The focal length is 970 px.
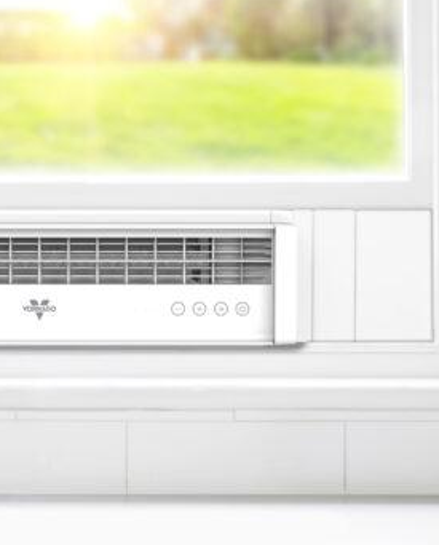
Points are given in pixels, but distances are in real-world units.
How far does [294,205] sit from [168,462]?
44cm

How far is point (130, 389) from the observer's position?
1.45 meters

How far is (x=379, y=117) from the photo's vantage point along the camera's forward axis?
1574mm

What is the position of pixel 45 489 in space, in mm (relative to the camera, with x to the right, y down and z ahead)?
(-258, 320, 1453)

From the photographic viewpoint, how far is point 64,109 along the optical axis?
5.09 feet

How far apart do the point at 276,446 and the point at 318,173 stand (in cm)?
44

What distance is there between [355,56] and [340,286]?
37 cm

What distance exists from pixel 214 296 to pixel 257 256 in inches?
3.6

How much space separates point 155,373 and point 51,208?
31cm

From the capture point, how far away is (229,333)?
151cm

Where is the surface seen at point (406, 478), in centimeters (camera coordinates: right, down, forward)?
(28, 30, 147)

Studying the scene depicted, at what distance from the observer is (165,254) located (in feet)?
4.93

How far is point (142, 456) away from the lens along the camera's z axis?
1.46 m

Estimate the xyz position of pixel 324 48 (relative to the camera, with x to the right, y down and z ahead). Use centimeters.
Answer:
(17, -36, 156)

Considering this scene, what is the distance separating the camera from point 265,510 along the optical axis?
1.39 meters

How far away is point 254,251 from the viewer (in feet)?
4.95

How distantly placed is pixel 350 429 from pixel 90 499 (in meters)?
0.40

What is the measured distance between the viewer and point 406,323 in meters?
1.55
